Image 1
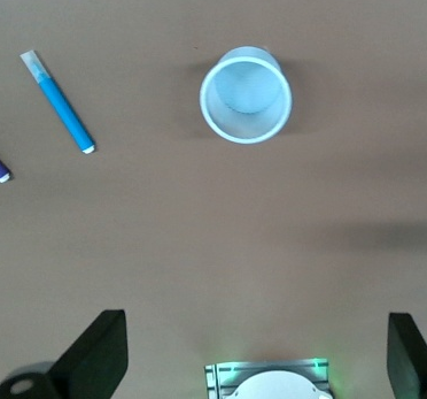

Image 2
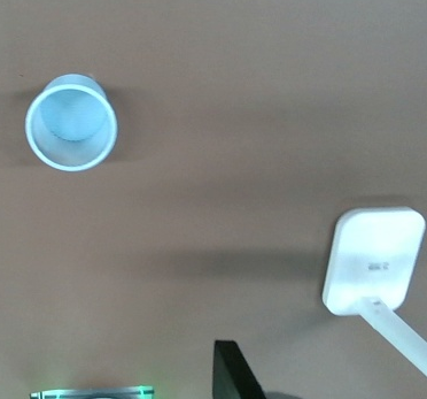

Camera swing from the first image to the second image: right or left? right
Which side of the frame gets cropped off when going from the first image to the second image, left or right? left
